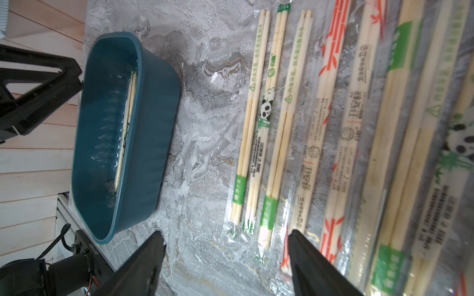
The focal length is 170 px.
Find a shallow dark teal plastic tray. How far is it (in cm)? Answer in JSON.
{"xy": [111, 63], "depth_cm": 26.0}
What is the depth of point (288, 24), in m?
0.150
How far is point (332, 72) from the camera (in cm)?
12.8
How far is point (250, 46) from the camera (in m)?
0.173
